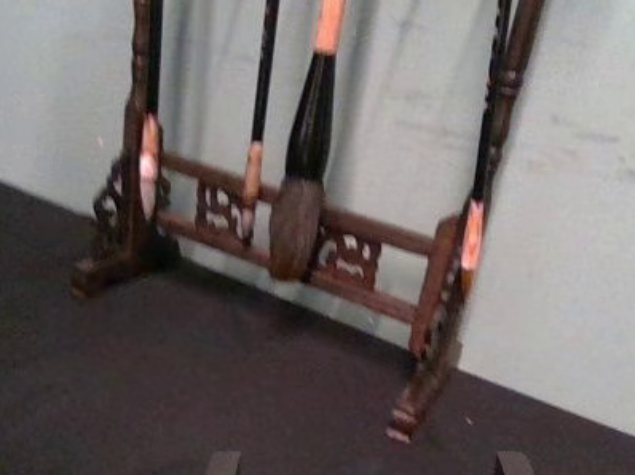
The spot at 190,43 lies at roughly 49 cm from the camera.
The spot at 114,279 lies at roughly 48 cm from the camera.
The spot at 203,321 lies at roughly 45 cm from the camera.
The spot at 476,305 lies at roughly 42 cm from the camera.
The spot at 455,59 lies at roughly 39 cm from the camera.
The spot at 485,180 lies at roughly 33 cm from the camera.
